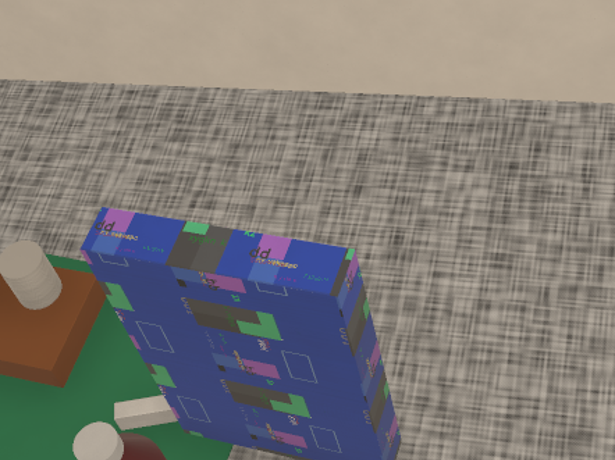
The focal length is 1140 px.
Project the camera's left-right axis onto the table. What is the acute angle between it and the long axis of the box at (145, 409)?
5°
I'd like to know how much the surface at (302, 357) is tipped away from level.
90°
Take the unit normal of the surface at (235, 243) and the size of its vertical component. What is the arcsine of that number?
90°
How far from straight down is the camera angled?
38°
